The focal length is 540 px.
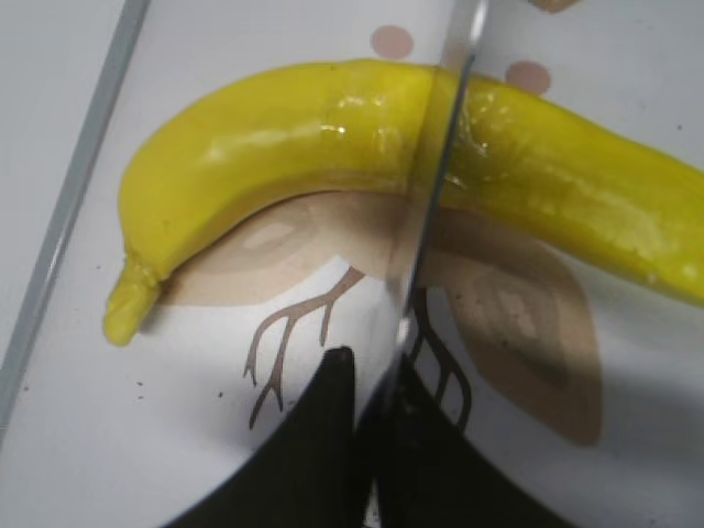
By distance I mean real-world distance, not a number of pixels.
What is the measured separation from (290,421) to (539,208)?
0.241 feet

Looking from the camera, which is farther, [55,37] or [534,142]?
[55,37]

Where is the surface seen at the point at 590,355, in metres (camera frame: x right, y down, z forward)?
(0.061, 0.028, 0.141)

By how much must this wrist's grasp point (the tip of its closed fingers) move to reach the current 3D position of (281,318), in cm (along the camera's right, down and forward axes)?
(-2.4, -1.2, 3.5)

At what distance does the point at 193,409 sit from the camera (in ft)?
0.51

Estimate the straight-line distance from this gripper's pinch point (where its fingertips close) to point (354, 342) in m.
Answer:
0.03

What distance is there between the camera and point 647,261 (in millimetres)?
119

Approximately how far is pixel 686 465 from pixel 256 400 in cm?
11.6

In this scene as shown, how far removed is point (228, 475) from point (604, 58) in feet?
0.51

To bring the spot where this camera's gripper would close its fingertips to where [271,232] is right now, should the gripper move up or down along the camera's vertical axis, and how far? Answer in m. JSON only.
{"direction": "up", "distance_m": 0.037}

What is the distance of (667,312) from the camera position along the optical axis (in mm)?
141

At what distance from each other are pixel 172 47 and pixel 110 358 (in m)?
0.09

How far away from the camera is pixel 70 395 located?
160 millimetres

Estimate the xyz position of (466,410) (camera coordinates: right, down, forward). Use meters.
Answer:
(0.030, 0.043, 0.145)

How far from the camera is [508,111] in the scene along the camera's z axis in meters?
0.12

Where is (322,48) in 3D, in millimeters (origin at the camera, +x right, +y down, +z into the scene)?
(-9, -58, 157)

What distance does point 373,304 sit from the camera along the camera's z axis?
0.503 ft

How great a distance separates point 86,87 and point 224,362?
9.3 cm

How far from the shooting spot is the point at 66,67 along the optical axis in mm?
166

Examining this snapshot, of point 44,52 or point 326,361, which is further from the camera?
point 44,52

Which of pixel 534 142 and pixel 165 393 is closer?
pixel 534 142

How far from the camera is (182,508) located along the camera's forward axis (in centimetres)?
15.6

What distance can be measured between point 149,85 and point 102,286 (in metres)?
0.06

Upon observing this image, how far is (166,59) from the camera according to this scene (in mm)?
163

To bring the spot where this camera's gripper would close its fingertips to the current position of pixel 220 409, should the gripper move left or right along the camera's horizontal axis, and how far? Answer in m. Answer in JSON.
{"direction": "left", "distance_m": 0.041}
